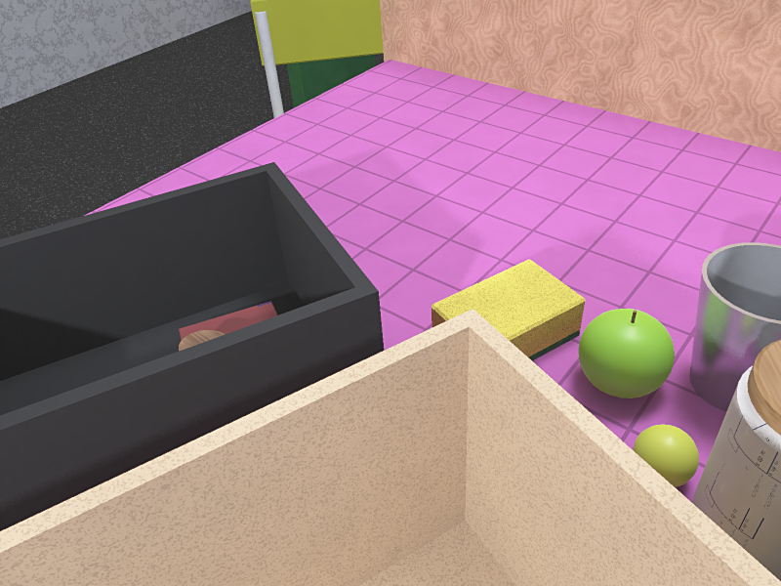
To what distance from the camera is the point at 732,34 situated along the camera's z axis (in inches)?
28.55

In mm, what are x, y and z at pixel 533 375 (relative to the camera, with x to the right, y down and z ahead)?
(62, 36, 289)

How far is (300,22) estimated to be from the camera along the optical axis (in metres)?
1.646

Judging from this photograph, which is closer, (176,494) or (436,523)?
(176,494)

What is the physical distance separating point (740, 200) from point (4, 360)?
0.706m

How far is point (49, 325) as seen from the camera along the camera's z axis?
1.760 feet

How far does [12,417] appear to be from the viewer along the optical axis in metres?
0.355

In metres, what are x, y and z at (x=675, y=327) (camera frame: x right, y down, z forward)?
(0.235, 0.029, 0.549)

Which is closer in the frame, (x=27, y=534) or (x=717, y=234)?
(x=27, y=534)

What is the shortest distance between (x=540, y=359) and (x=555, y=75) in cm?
50.5

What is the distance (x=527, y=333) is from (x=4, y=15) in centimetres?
365.2

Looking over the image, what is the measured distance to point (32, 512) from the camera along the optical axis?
0.390 metres

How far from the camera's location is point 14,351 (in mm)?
535

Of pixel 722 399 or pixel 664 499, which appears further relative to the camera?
pixel 722 399

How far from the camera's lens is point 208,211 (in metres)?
0.545

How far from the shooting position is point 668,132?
811mm

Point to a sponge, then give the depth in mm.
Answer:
(520, 308), 519 mm

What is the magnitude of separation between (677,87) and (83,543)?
2.577ft
